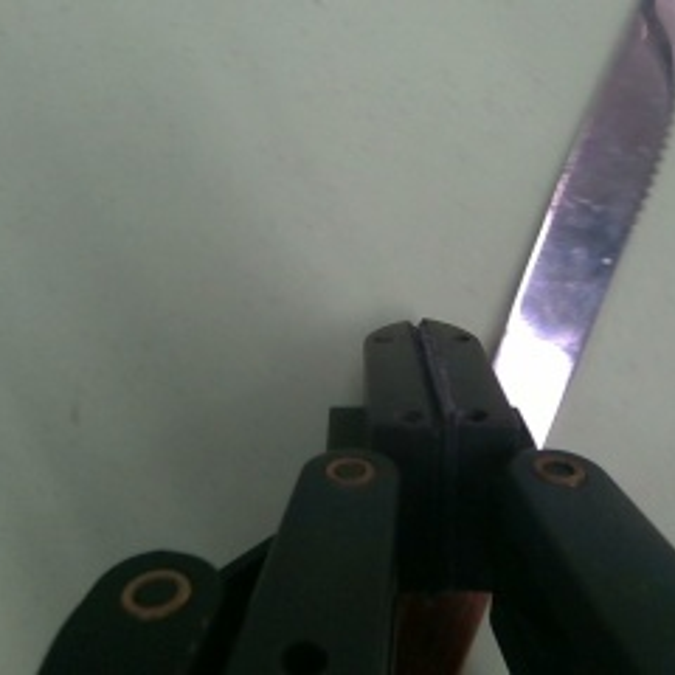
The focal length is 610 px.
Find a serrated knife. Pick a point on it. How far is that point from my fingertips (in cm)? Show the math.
Where the fingertips would meet: at (407, 372), depth ≈ 11.2 cm
Serrated knife: at (592, 229), depth ≈ 11.3 cm
Forward = object depth - fingertip depth = 11.3 - 11.2 = 0.1 cm
Right of the fingertips ≈ 3.4 cm
Down from the fingertips ≈ -2.6 cm
Straight-line distance = sqrt(forward^2 + right^2 + down^2) = sqrt(0.1^2 + 3.4^2 + (-2.6)^2) = 4.3 cm
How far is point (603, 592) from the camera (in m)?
0.054
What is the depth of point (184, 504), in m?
0.112
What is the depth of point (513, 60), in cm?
11.5
